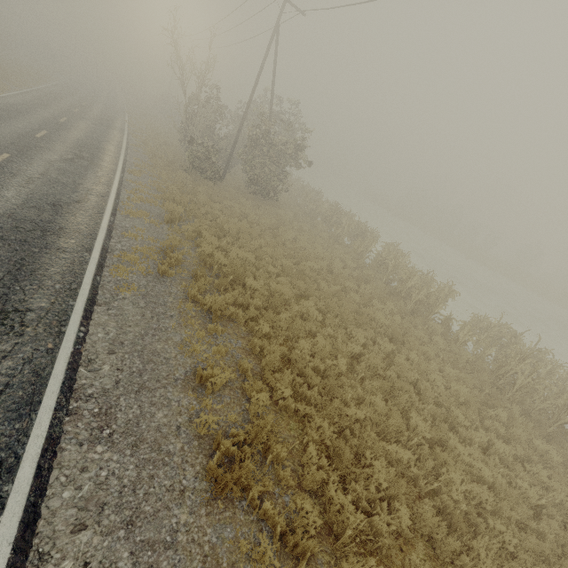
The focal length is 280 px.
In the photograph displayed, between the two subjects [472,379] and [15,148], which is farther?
[15,148]

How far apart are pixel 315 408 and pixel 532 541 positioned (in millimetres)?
4519

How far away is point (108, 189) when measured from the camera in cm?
1210

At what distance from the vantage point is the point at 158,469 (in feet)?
13.9

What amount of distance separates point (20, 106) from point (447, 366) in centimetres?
2784

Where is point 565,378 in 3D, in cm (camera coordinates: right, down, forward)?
(1119, 375, 1127)

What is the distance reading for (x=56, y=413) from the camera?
4242 mm

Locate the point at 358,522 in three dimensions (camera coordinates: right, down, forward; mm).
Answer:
(1114, 3582, 4270)

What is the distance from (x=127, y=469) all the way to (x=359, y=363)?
6495 mm

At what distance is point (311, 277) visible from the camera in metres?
12.8

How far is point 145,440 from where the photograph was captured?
4496mm

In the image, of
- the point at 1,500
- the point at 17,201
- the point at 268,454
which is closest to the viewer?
the point at 1,500

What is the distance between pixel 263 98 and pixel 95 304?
26.9 metres

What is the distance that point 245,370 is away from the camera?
642 centimetres

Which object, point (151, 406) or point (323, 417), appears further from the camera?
point (323, 417)

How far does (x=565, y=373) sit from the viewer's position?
11.3 meters

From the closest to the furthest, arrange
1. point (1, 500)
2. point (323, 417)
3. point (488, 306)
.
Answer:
point (1, 500)
point (323, 417)
point (488, 306)

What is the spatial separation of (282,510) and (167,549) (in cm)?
161

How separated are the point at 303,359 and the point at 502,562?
5.05 meters

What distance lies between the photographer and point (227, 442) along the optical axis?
181 inches

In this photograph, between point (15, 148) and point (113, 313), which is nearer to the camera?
point (113, 313)

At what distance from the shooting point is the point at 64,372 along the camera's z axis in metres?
4.79
